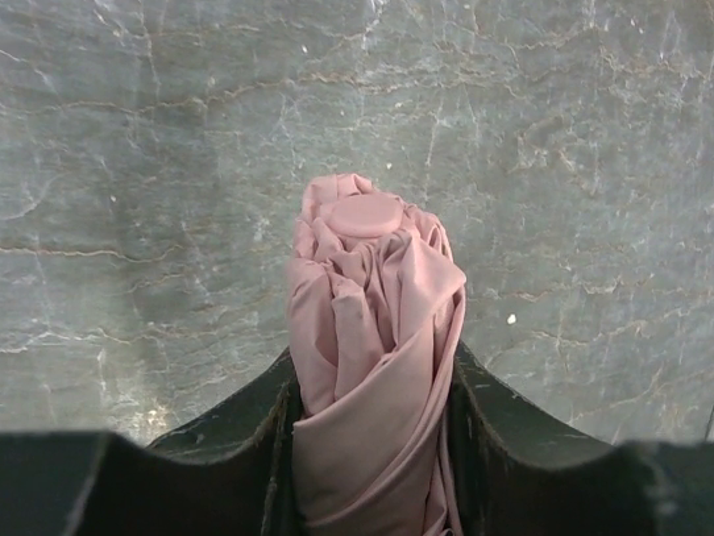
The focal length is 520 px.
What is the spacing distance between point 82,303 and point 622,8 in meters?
0.322

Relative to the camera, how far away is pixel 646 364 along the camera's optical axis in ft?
1.398

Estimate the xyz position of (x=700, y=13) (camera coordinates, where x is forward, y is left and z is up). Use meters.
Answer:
(0.336, -0.232, 0.172)

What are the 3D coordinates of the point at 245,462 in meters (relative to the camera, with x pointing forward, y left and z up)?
(0.067, 0.014, -0.025)

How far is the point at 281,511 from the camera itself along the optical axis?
0.086m

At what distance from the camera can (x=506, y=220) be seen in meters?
0.290

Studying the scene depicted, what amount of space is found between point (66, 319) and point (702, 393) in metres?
0.574

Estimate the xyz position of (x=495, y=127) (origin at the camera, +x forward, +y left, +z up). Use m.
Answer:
(0.269, -0.073, 0.074)

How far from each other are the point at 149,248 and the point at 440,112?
145 millimetres

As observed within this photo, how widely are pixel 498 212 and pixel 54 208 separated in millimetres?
210

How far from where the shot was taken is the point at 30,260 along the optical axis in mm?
179

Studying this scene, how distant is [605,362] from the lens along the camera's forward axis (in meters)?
0.389

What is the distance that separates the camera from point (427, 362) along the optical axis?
0.092m

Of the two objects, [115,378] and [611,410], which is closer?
[115,378]

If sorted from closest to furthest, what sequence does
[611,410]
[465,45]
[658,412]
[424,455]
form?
[424,455] → [465,45] → [611,410] → [658,412]

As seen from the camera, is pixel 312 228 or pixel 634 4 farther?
pixel 634 4

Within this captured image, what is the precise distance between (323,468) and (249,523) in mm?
27

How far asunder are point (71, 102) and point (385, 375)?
14.8 cm

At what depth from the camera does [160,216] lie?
7.71 inches

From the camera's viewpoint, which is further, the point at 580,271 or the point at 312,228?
the point at 580,271

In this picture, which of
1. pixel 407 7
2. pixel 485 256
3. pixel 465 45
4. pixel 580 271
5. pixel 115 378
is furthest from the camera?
pixel 580 271

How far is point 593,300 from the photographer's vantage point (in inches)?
14.10

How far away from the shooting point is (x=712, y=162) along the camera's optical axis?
395mm
